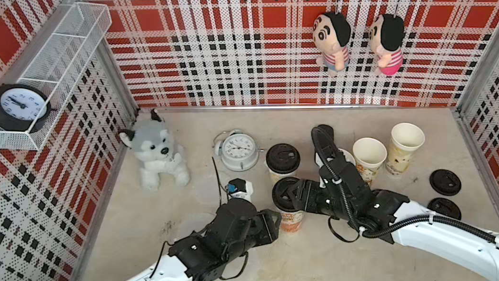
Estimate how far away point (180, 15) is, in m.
1.003
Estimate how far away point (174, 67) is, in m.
1.153
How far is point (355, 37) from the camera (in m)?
1.074
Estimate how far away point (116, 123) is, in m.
1.183
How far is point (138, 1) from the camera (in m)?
0.955
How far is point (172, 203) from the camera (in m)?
1.006
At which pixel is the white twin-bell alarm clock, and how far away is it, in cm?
(236, 150), 107.1 cm
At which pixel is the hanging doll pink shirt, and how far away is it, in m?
(386, 38), 0.959 m
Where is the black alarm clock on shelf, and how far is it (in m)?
(24, 109), 0.656 m
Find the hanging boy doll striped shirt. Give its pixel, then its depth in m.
(333, 32), 0.926 m
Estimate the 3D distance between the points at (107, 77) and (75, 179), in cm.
35.0
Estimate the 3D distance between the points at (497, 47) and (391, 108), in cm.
37.3
